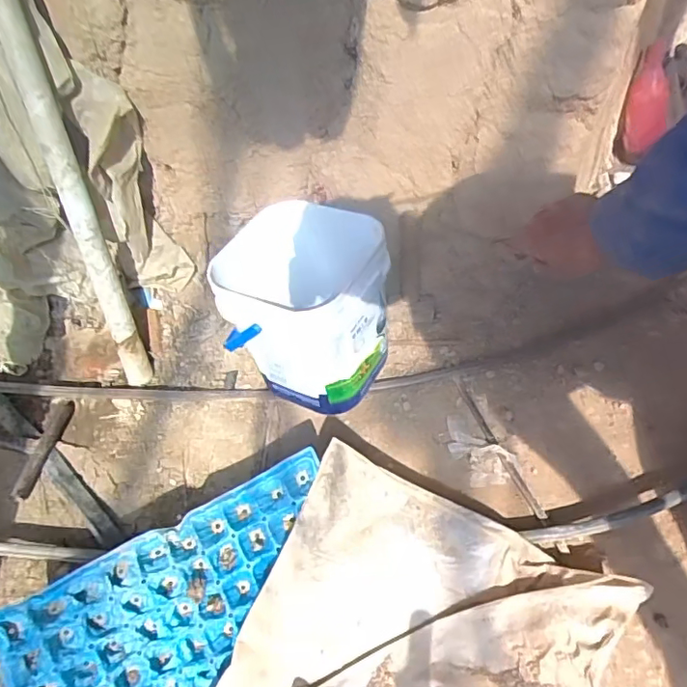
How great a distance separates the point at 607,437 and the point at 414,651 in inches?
18.82

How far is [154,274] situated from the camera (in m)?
1.161

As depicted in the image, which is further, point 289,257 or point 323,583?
point 289,257

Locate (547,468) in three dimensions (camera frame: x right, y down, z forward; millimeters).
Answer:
(337, 206, 914)

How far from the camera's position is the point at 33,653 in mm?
717

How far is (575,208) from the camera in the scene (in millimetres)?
582

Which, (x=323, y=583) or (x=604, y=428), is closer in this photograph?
(x=323, y=583)

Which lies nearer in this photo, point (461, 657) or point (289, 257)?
point (461, 657)

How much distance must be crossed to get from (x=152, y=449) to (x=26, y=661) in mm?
369

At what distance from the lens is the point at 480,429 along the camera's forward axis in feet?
3.113

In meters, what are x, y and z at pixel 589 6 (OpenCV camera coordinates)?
(0.354, -0.487, 0.800)

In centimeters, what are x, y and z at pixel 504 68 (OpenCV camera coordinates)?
(24.6, -42.1, 84.9)

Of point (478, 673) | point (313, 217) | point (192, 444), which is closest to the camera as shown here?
point (478, 673)

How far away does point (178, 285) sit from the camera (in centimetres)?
117.7

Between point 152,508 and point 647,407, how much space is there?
86.6 centimetres

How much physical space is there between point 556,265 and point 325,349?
0.358 meters

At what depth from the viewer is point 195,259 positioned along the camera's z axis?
119.2 cm

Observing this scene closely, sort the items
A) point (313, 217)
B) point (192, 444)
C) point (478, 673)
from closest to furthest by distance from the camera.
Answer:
point (478, 673)
point (313, 217)
point (192, 444)

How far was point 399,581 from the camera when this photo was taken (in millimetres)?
790

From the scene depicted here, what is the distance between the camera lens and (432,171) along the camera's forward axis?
959 millimetres

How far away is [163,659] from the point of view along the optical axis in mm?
765

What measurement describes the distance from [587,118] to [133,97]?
78.9 centimetres

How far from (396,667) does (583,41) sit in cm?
92.9
